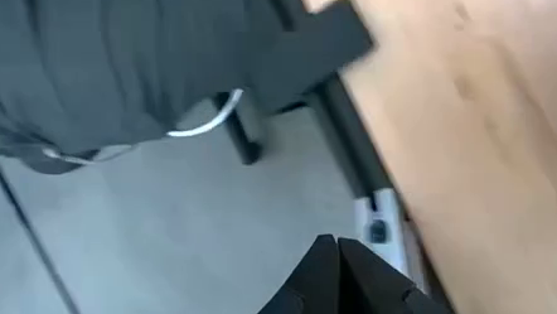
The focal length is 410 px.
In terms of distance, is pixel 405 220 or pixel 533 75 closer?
pixel 533 75

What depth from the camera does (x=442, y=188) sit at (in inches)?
7.31

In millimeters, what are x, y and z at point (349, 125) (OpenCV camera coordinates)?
(35, -15, 196)

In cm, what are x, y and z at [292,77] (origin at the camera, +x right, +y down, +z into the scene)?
(0.8, -3.9, 20.5)

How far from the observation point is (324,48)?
194mm

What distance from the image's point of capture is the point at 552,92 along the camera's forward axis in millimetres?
156

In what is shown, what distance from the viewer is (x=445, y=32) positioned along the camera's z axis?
17.0 centimetres

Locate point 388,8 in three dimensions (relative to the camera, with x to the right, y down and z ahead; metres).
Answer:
(0.048, -0.064, 0.178)

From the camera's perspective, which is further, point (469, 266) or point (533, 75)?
point (469, 266)

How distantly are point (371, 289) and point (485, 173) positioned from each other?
12.8 centimetres

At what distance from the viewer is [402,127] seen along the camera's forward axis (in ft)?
0.616

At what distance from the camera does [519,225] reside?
0.568ft

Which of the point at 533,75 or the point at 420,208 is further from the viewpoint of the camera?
the point at 420,208

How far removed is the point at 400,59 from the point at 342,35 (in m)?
0.029

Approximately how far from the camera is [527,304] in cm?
17.9

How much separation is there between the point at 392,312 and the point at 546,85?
138 millimetres

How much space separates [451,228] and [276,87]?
111 millimetres

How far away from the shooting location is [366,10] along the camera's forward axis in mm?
183

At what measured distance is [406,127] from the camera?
0.187 metres

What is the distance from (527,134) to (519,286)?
0.235 feet

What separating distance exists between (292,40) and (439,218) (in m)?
0.111
